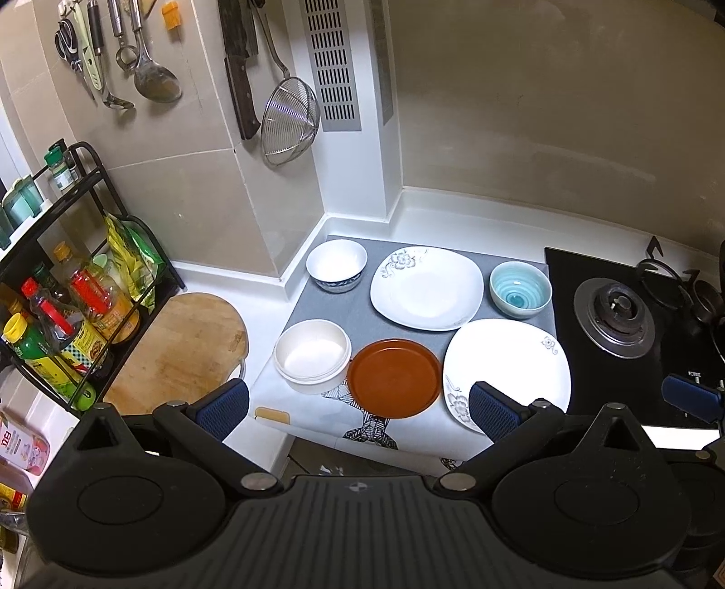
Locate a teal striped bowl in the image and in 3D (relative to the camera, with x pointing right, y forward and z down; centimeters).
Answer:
[520,288], at (31.9, 61.4, -3.2)

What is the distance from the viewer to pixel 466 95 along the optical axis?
59.1cm

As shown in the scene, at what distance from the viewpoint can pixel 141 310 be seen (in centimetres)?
65.2

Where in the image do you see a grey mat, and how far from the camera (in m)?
[326, 304], 0.655 m

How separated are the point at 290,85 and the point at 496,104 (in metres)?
0.424

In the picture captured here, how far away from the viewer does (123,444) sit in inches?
2.51

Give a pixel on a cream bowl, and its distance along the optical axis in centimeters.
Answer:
(313,354), 57.4 centimeters

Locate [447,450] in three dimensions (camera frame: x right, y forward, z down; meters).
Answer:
(0.128, 0.444, 0.209)

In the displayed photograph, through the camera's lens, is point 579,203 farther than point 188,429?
Yes

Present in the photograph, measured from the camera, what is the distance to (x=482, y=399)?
123mm

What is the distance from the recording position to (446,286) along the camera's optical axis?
2.110 ft

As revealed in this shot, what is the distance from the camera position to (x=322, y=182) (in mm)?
708

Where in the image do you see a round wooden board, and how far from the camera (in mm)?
(176, 349), 612 mm

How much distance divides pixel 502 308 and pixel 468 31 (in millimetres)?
548

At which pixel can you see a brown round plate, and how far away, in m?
(393, 378), 0.530 m

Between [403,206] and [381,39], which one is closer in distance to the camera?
[381,39]

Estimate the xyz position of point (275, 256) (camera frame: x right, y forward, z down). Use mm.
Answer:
(-152, 615, -89)

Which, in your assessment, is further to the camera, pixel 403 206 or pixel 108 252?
pixel 403 206

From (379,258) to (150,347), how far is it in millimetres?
528

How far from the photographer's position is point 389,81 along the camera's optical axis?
57.9 cm

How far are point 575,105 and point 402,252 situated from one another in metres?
0.506

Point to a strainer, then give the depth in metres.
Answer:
(290, 119), 0.464 metres

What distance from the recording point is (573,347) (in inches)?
20.62
